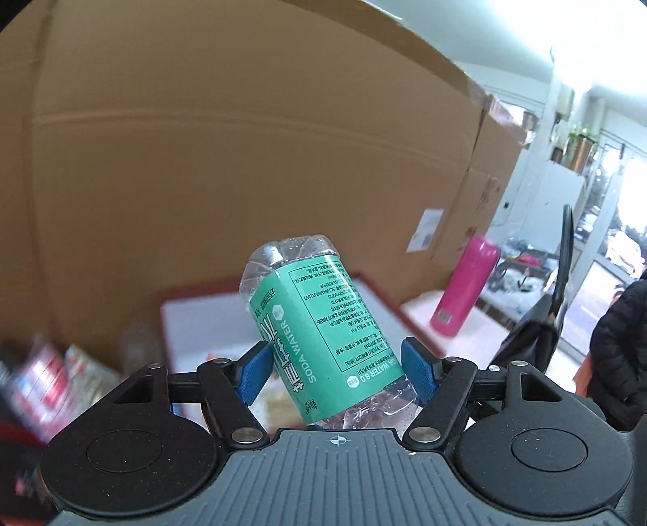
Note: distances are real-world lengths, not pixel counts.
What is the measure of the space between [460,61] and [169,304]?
125.30 inches

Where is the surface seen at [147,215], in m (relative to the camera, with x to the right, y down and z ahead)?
(-0.187, -0.060, 0.256)

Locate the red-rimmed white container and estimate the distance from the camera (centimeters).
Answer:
(194,323), 35.0 centimeters

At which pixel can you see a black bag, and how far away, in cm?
[529, 340], 45.9 cm

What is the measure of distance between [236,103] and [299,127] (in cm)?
8.1

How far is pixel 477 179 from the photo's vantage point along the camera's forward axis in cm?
64.1

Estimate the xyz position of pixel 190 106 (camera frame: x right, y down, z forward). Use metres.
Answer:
(-0.134, -0.158, 0.225)

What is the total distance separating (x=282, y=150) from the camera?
12.32 inches

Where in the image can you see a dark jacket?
[622, 352]

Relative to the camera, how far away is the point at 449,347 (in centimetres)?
56.0

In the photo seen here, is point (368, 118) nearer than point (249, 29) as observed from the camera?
No

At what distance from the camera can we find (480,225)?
804 millimetres

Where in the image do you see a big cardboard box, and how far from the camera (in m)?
[243, 142], 0.280 m

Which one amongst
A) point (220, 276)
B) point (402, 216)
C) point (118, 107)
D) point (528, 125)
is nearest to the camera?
point (118, 107)

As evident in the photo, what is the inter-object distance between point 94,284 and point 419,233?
559 mm

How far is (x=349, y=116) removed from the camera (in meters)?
0.339

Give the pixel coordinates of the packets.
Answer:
[52, 376]

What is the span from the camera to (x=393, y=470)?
0.050 m

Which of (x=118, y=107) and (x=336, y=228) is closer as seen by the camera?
(x=118, y=107)

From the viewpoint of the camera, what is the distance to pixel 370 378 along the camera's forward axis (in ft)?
0.404

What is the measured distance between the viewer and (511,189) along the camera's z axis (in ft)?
3.304

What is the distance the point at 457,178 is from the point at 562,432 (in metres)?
0.611
